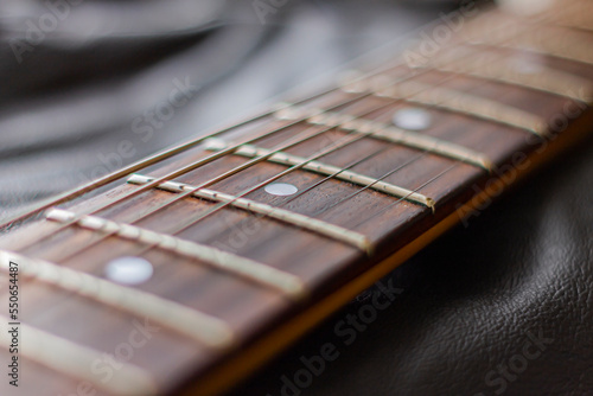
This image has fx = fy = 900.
Prompt: From point <540, 215>, how far is the white fret marker dot at <128, 270>?
Options: 0.14 m | 0.23 m | 0.09 m
Response: 0.09 m

Prompt: distance camera the white fret marker dot at <128, 270>
Options: 0.14 m | 0.06 m | 0.04 m | 0.09 m
Response: 0.14 m

Prompt: The fret at <191, 251> is less than 0.27 m from camera, true?
Options: No | Yes
Response: Yes

Prompt: I want to know how far point <540, 215> is from the camera.
Options: 0.11 m | 0.18 m | 0.06 m
Response: 0.18 m

